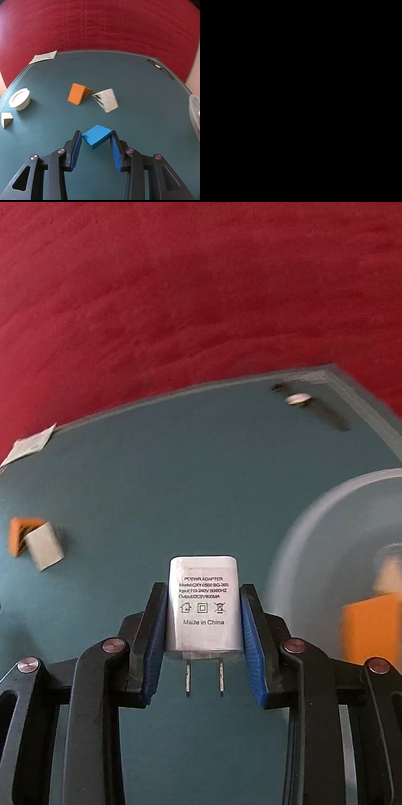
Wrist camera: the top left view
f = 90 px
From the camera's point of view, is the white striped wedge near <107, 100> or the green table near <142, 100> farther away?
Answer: The green table is deeper.
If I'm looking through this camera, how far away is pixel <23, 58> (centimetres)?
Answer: Approximately 43.0 cm.
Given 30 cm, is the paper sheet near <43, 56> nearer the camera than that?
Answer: nope
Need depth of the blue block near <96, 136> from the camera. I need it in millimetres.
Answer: About 107 mm.
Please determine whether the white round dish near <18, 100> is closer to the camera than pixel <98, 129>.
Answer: nope
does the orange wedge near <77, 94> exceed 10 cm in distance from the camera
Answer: yep
